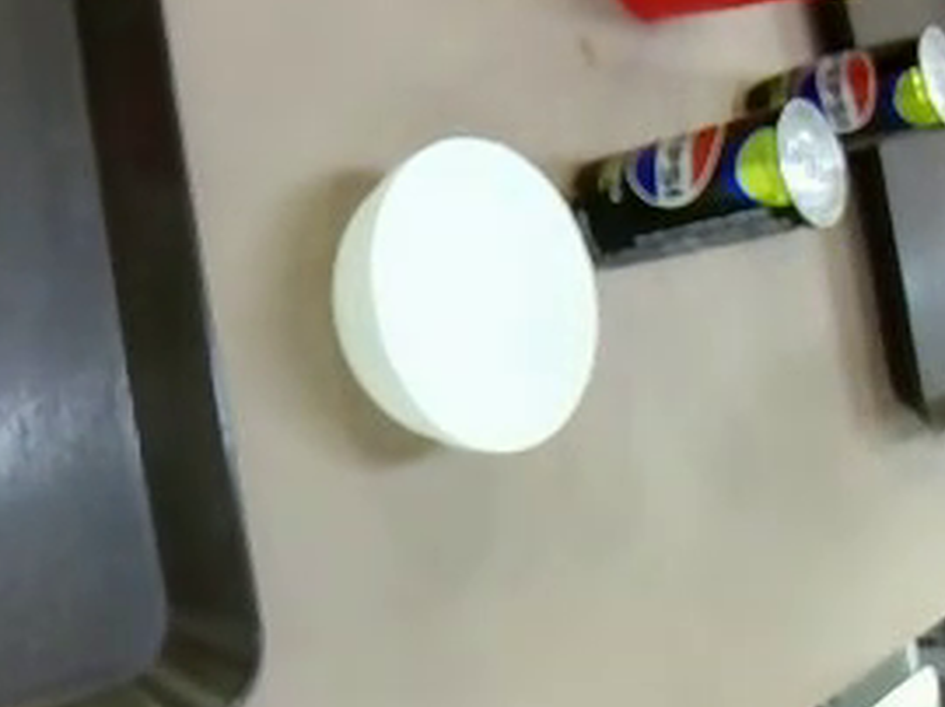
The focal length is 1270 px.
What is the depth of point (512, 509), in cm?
51.6
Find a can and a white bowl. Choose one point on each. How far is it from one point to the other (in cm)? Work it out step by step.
Can: at (747, 180), depth ≈ 48.4 cm
White bowl: at (467, 271), depth ≈ 44.5 cm
Gap in the image plane ≈ 12.2 cm
Depth gap = 48.4 - 44.5 = 3.9 cm
Distance = sqrt(gap in the image plane^2 + depth gap^2) = sqrt(12.2^2 + 3.9^2) = 12.8 cm
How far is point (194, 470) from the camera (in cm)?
39.5
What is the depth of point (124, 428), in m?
0.40
